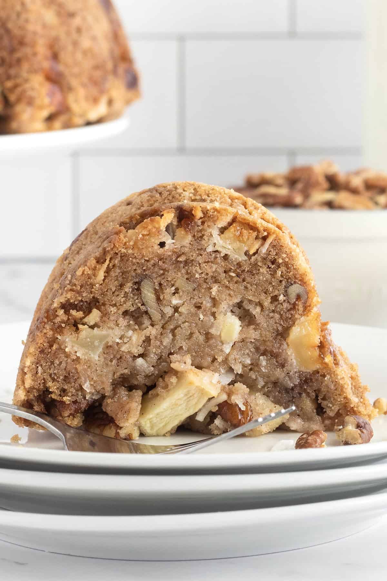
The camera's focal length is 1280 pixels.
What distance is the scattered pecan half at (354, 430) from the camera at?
35.7 centimetres
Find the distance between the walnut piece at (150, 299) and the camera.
36.6 centimetres
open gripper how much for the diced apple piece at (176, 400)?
1.2 centimetres
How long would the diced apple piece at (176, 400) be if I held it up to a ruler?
2.6 centimetres
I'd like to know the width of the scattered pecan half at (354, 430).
1.0 centimetres
